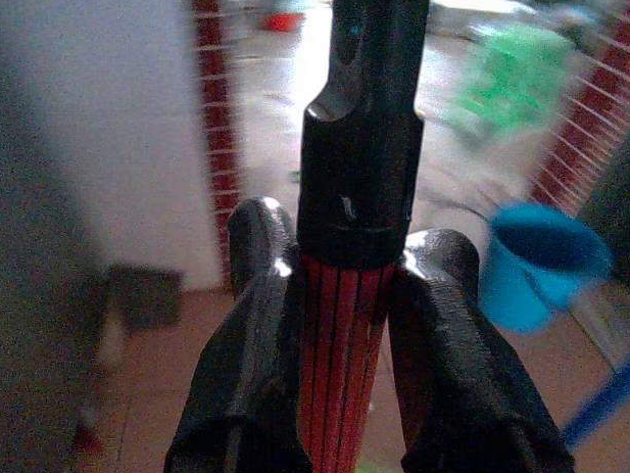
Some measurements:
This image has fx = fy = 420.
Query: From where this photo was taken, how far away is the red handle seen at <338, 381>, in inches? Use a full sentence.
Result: The range from the camera to the red handle seen at <338, 381> is 3.9 in.
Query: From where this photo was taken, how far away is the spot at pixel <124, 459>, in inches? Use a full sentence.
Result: The range from the camera to the spot at pixel <124, 459> is 29.9 in.
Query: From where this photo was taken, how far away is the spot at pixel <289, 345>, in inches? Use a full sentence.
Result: The range from the camera to the spot at pixel <289, 345> is 2.5 in.
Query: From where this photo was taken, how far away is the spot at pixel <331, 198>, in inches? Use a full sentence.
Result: The range from the camera to the spot at pixel <331, 198> is 3.0 in.
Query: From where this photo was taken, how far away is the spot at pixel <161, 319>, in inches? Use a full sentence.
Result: The range from the camera to the spot at pixel <161, 319> is 37.2 in.
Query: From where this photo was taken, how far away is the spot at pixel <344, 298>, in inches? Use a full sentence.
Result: The range from the camera to the spot at pixel <344, 298> is 3.4 in.
